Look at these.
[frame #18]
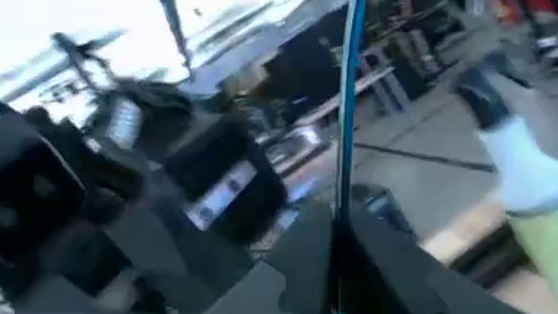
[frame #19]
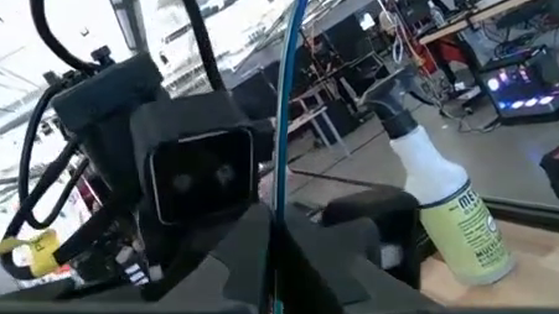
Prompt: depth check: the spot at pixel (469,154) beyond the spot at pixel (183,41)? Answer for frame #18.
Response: No

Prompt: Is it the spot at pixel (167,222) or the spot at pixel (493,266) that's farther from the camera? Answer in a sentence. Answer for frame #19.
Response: The spot at pixel (493,266) lies farther out.

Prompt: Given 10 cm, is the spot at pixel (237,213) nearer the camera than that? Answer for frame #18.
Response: No

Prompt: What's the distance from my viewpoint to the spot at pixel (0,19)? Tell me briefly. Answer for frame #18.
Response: Approximately 341.7 cm.

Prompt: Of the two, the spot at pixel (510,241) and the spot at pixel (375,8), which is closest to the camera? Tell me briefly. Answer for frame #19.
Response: The spot at pixel (510,241), it seems.

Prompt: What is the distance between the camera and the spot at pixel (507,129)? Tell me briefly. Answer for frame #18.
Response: Looks like 40.7 cm.

